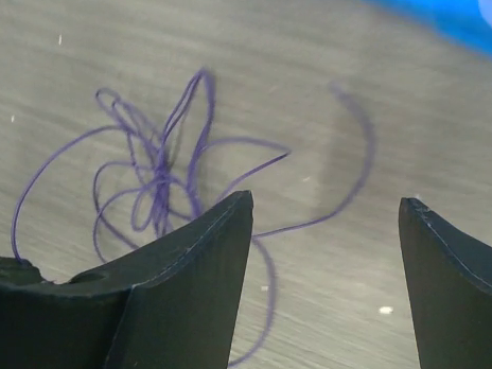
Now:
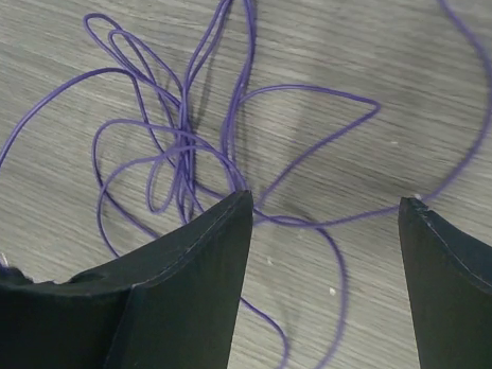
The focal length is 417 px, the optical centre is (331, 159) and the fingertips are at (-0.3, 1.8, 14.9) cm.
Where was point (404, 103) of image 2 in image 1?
[312, 152]
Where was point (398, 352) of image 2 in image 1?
[311, 334]
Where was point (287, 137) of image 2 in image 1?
[233, 175]
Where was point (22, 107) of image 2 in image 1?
[44, 153]
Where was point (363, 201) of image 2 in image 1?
[284, 220]
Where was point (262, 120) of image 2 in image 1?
[217, 162]
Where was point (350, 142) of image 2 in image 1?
[276, 179]
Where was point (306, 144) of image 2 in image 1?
[246, 180]
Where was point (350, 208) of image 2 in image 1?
[275, 225]
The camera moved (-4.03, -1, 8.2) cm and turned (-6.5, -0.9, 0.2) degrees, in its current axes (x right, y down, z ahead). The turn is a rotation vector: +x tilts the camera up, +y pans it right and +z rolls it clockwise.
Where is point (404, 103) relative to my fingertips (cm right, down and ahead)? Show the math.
In image 1: (312, 152)
Lens distortion: small
With the camera's turn undone = (312, 152) rotated by (6.5, 0.9, -0.2) degrees = (318, 104)
Shift in x = 318 − 404 = -86 px
Pixels from centre = 318 − 331 = -13 px
Depth = (focal length × move right − pixels from centre × move ahead) ÷ shift = (417 × (-4.03) − (-13) × 8.2) ÷ (-86) = (-1680.51 − (-106.6)) ÷ (-86) = -1573.91 ÷ (-86) = 18.3 cm
Right of the camera = (x − centre x) × depth ÷ focal length = (404 − 331) × 18.3 ÷ 417 = 3.2 cm
Down from the camera = (y − centre y) × depth ÷ focal length = (103 − 159) × 18.3 ÷ 417 = -2.5 cm
Offset = (right, down, depth) − fingertips = (3.2, -2.5, 18.3) − (-0.3, 1.8, 14.9) = (3.5, -4.3, 3.4) cm
Between the fingers? no
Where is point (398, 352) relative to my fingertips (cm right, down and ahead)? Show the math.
In image 1: (311, 334)
Lens distortion: small
With the camera's turn undone = (311, 334) rotated by (6.5, 0.9, -0.2) degrees = (319, 281)
Shift in x = 319 − 398 = -79 px
Pixels from centre = 319 − 331 = -12 px
Depth = (focal length × move right − pixels from centre × move ahead) ÷ shift = (417 × (-4.03) − (-12) × 8.2) ÷ (-79) = (-1680.51 − (-98.4)) ÷ (-79) = -1582.11 ÷ (-79) = 20.0 cm
Right of the camera = (x − centre x) × depth ÷ focal length = (398 − 331) × 20.0 ÷ 417 = 3.2 cm
Down from the camera = (y − centre y) × depth ÷ focal length = (352 − 159) × 20.0 ÷ 417 = 9.3 cm
Offset = (right, down, depth) − fingertips = (3.2, 9.3, 20.0) − (-0.3, 1.8, 14.9) = (3.5, 7.5, 5.1) cm
Between the fingers? no
